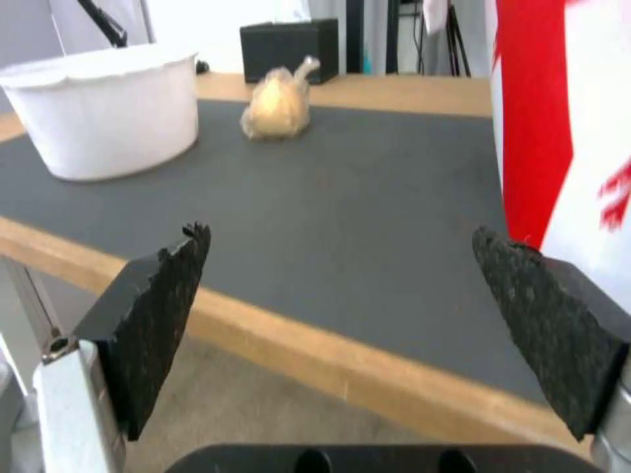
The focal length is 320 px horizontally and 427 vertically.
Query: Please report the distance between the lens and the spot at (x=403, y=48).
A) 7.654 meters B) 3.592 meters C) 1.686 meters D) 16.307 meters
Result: C
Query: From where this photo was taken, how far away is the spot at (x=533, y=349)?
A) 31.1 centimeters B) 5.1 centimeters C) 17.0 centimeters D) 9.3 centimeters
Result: D
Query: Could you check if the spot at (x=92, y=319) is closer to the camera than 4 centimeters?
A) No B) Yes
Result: A
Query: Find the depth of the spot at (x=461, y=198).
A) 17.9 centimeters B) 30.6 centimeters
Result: B
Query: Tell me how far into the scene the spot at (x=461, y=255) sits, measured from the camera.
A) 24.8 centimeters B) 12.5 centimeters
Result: A
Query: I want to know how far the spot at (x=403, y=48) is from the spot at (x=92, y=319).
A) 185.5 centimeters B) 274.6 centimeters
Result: A
